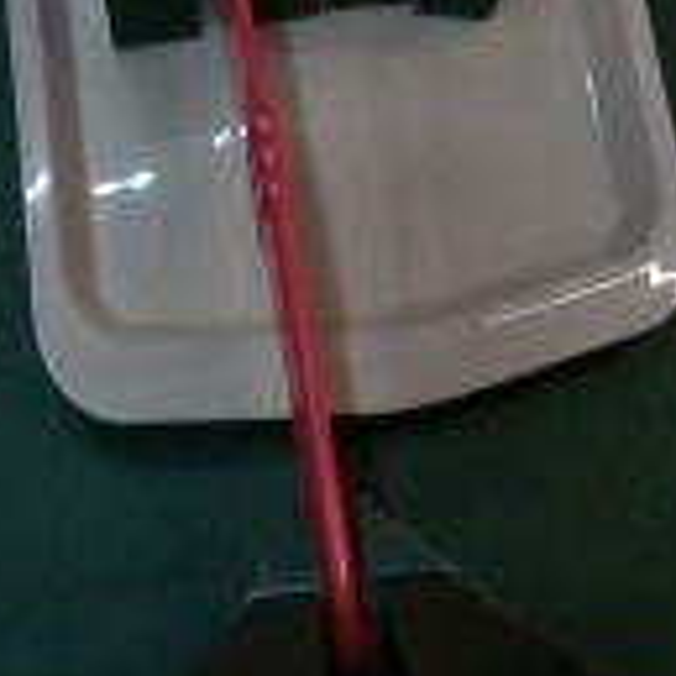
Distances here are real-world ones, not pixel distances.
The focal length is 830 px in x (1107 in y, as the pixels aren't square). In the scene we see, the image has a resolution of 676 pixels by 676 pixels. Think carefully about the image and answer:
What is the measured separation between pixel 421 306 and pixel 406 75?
0.045 meters

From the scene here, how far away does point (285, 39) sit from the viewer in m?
0.202

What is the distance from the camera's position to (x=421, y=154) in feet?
0.659

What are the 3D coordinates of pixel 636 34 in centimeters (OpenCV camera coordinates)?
(7.4, -5.7, 21.0)

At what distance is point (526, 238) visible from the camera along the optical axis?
0.199m

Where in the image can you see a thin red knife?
(285,238)

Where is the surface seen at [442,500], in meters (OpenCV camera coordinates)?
(0.023, 0.027, 0.181)

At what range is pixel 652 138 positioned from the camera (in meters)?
0.203

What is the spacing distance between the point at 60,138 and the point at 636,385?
0.140 metres

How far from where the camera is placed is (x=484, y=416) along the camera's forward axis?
0.188m

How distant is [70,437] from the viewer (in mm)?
174

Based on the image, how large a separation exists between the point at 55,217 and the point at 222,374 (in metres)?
0.046

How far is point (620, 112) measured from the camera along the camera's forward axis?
0.206m

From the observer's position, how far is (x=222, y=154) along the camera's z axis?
0.195 m
